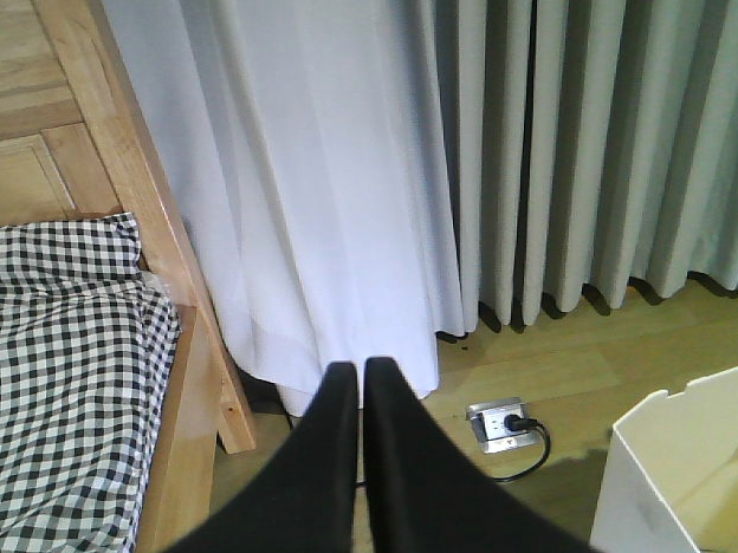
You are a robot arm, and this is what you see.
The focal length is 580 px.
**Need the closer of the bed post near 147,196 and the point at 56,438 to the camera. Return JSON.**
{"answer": "point at 56,438"}

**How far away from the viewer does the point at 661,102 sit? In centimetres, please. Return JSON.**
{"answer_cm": 113.4}

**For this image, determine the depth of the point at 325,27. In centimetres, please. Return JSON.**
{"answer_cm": 89.6}

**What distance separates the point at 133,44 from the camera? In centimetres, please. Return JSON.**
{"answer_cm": 87.8}

